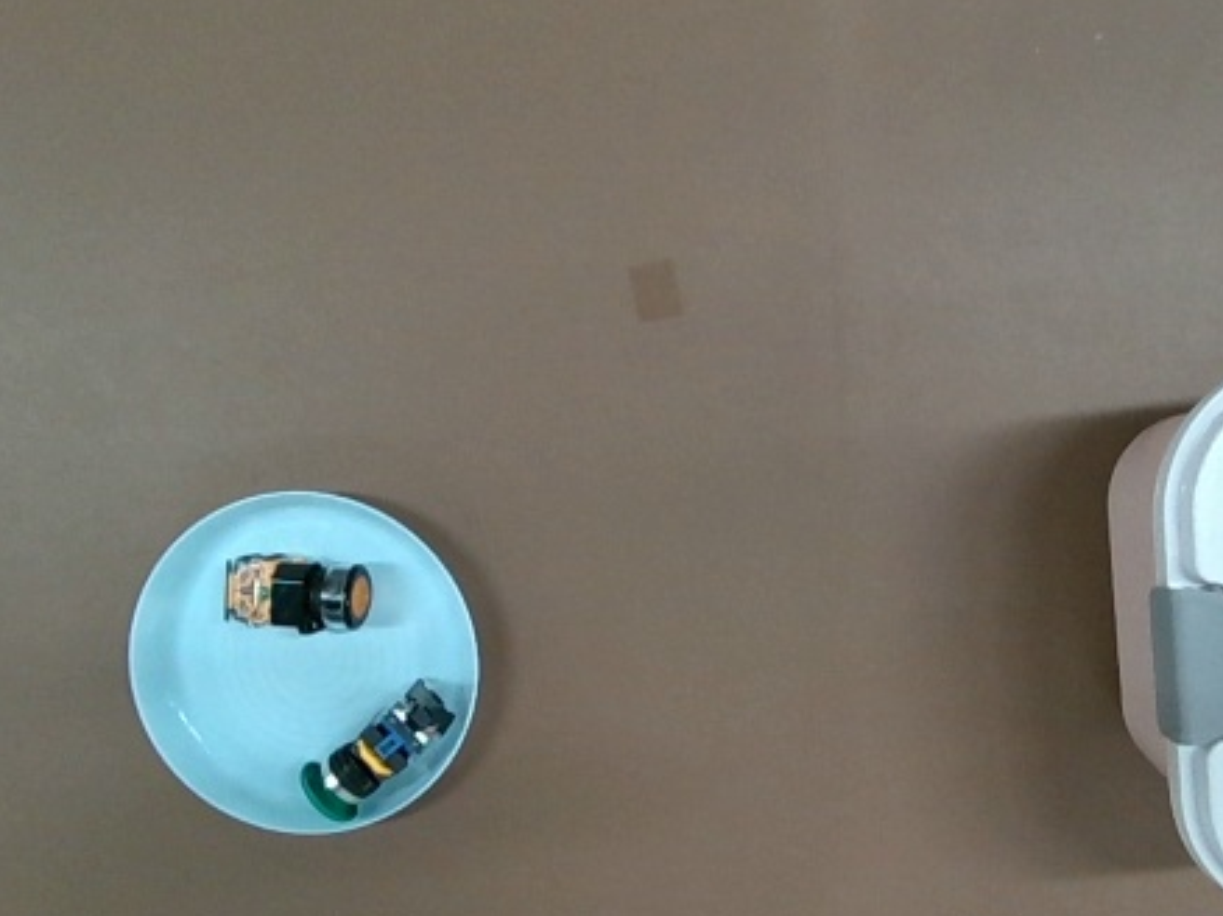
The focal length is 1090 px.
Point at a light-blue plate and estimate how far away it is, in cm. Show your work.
Pixel: (241, 705)
Edge pixels: (129, 663), (478, 663)
Apparent size = 478 − 129 = 349 px
Physical size ≈ 18.5 cm
Depth = focal length × physical size / apparent size = 1090 × 18.5 / 349 = 57.8 cm
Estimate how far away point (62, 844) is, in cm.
59.6
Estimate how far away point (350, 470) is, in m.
0.575
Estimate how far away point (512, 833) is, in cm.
59.8
